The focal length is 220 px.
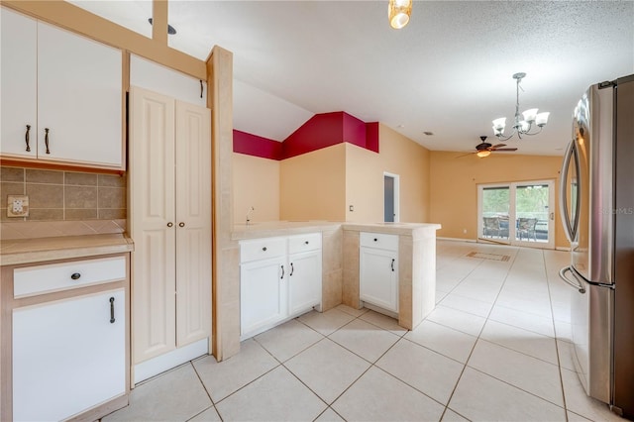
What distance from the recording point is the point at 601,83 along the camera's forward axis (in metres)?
1.29

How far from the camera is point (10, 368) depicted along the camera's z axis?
3.31ft

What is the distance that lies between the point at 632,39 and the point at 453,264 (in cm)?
365

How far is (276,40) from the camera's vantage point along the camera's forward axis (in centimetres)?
231

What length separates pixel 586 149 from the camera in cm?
135

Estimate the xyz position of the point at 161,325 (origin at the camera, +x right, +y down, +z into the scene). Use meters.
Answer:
(-1.07, 0.79, 1.54)

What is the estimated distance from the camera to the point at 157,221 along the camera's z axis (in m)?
1.51

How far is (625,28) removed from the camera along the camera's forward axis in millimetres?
1812

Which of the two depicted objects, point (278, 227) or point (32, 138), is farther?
point (278, 227)

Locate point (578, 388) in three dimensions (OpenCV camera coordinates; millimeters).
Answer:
(1670, 1138, 1430)

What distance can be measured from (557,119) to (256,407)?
5768mm

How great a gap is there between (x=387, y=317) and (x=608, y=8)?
3.09 m

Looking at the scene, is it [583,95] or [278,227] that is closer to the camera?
[583,95]

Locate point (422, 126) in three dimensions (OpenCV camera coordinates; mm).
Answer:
(2309, -1854, 4891)

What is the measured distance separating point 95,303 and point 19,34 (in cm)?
148

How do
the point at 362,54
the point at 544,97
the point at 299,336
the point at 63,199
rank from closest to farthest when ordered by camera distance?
the point at 63,199, the point at 299,336, the point at 362,54, the point at 544,97

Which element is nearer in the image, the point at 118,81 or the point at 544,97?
the point at 118,81

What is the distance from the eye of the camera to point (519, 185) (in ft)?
21.7

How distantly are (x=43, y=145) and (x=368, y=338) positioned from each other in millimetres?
2627

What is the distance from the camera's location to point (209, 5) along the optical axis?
6.39 feet

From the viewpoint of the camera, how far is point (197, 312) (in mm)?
1685

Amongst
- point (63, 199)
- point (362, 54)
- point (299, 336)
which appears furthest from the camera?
point (362, 54)

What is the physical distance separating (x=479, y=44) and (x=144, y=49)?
2.90 meters
